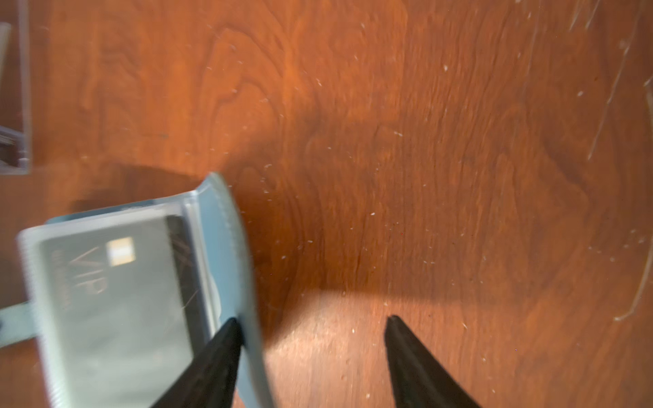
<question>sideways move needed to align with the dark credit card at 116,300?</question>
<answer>Roughly 10 cm to the left for the dark credit card at 116,300.</answer>
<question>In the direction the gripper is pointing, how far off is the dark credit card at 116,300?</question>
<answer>Approx. 2 cm.</answer>
